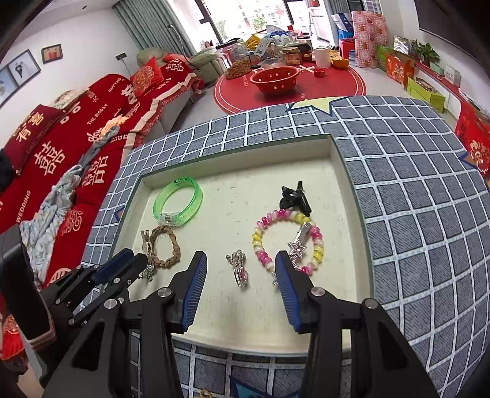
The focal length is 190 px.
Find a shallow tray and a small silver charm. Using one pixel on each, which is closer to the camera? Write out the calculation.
Shallow tray: at (240, 183), depth: about 23.3 cm
Small silver charm: at (237, 259), depth: about 17.3 cm
Depths: 17.3 < 23.3
Closer to the camera: small silver charm
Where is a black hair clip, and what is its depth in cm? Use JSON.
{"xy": [293, 198], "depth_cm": 17.8}
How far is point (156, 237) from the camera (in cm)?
23.4
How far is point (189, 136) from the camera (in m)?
0.36
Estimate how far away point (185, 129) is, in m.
0.38
